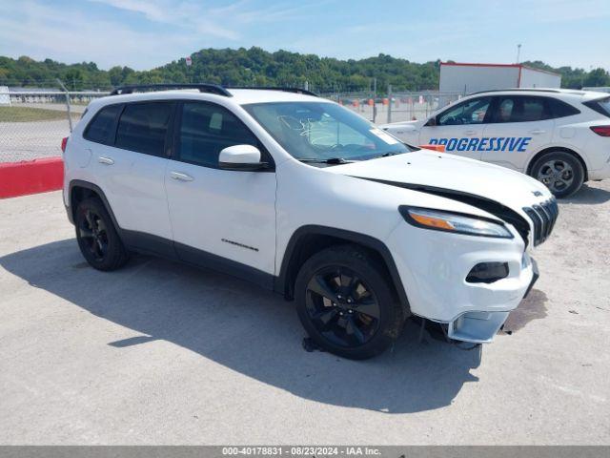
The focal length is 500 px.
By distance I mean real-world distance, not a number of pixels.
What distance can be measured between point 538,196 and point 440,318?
1317 mm

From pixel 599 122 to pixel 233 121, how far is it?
20.8ft

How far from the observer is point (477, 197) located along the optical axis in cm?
317

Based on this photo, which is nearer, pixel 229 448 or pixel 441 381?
pixel 229 448

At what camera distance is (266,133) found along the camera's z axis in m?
3.74

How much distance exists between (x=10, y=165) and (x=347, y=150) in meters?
6.65

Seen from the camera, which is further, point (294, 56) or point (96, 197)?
point (294, 56)

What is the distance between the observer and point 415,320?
3355 millimetres

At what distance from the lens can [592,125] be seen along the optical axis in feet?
25.3

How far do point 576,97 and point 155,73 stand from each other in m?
27.8

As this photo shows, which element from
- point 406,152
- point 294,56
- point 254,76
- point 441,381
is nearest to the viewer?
point 441,381

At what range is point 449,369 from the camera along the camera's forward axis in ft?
11.1

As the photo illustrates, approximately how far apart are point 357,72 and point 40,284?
58642 millimetres

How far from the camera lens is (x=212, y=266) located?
4137mm

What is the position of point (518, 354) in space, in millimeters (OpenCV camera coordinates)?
(1510, 884, 3547)

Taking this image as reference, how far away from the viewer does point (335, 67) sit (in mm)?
53406

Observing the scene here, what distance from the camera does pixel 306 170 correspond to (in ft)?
11.4

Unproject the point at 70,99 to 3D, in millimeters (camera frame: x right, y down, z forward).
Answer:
(-4948, -2720, 10586)

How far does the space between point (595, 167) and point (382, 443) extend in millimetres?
6812

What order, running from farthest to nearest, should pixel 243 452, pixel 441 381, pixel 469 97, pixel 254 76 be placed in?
pixel 254 76 → pixel 469 97 → pixel 441 381 → pixel 243 452

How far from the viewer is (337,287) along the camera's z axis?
3.44 metres

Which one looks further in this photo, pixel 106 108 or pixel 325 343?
pixel 106 108

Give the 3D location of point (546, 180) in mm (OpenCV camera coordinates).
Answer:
(3906, -778, 8125)
